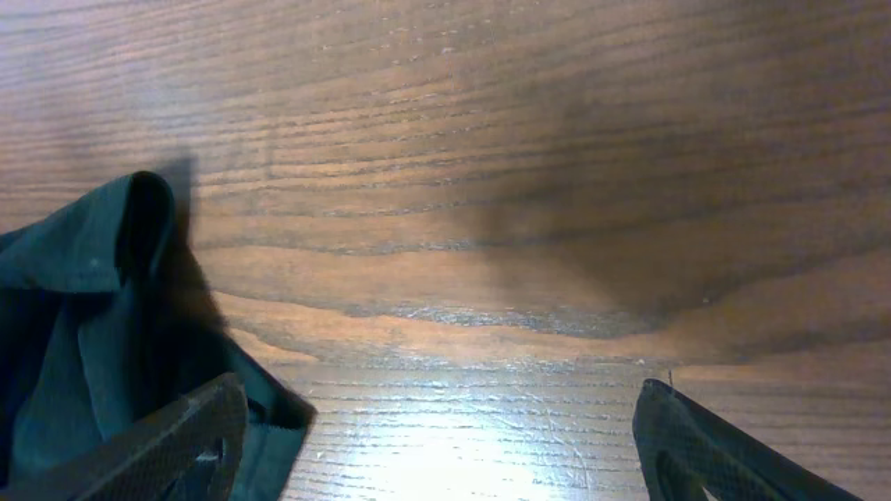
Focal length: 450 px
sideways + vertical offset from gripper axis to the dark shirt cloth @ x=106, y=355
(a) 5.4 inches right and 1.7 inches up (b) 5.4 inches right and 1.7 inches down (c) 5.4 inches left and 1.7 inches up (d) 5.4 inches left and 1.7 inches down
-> d
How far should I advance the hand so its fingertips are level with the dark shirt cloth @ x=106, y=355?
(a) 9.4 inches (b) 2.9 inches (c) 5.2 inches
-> b
